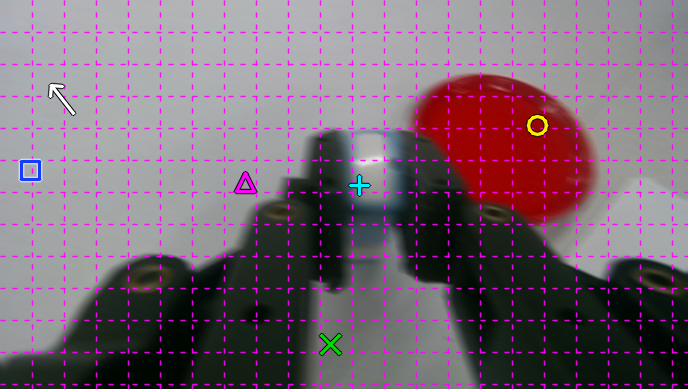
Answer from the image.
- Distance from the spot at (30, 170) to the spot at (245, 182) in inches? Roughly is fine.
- 4 in
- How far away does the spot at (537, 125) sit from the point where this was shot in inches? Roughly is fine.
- 6 in
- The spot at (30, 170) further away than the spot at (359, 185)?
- yep
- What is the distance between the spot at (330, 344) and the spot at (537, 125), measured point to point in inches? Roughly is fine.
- 5 in
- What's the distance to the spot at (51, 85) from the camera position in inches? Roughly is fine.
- 7 in
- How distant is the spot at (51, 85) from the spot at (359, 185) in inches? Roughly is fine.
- 7 in
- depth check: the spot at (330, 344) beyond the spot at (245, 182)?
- nope
